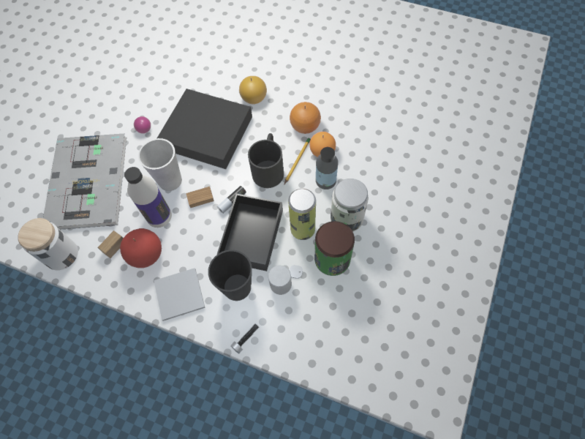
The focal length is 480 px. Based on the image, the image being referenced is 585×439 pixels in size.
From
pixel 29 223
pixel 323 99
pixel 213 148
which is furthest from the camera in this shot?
pixel 323 99

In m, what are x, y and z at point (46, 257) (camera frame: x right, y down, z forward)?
(-0.479, 0.075, 0.933)

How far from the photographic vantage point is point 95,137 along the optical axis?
44.30 inches

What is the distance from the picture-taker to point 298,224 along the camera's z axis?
0.943 m

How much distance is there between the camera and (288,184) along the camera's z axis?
1073 mm

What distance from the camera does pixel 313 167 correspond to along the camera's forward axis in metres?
1.090

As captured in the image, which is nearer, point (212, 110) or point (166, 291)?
point (166, 291)

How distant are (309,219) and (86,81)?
72.3cm

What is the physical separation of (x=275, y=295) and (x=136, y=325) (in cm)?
87.1

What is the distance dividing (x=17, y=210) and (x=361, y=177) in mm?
768

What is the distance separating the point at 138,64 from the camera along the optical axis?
124.4cm

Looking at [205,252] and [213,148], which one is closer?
[205,252]

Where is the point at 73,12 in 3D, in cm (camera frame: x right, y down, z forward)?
(-61.0, -57.5, 133.5)

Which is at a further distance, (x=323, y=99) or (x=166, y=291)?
(x=323, y=99)

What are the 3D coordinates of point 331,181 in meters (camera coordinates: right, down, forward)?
(0.085, -0.082, 1.038)

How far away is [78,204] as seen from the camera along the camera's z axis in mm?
1047

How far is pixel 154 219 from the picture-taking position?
1.001m

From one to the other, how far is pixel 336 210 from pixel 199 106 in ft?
1.417

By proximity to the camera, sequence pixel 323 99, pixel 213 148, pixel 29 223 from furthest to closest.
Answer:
pixel 323 99
pixel 213 148
pixel 29 223

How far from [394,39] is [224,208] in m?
0.650

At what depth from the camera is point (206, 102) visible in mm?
1130

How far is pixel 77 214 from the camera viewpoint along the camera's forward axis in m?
1.037

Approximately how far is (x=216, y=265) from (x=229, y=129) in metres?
0.349
